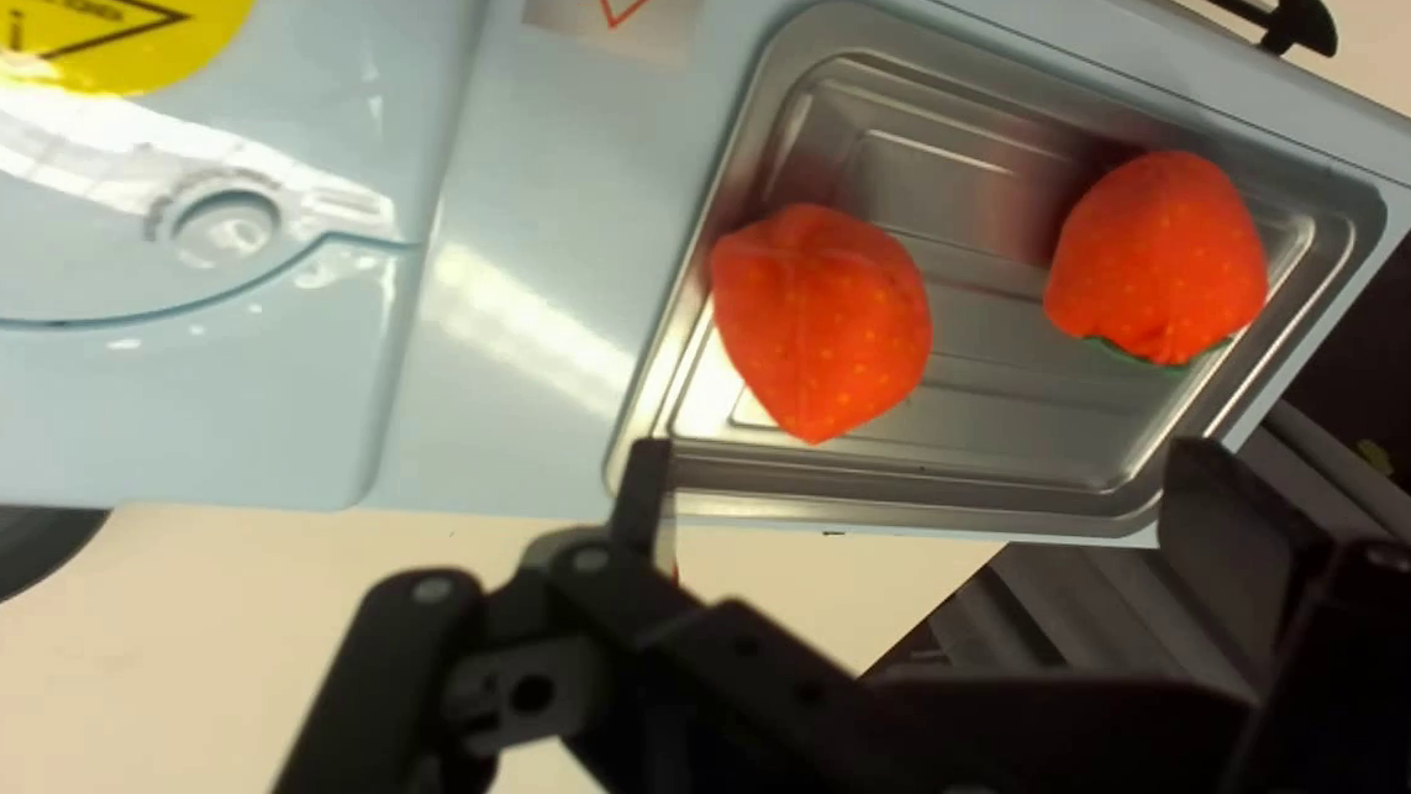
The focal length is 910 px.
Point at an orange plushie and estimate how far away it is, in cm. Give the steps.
Pixel: (820, 298)
Endpoints: (774, 215), (874, 416)
Size in pixels = √((874 - 774)² + (416 - 215)²) = 225 px
Physical size ≈ 5.2 cm
Distance = focal length × physical size / size in pixels = 910 × 5.2 / 225 = 21.0 cm
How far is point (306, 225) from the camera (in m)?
0.183
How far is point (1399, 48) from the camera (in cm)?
56.5
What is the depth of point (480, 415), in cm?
22.7
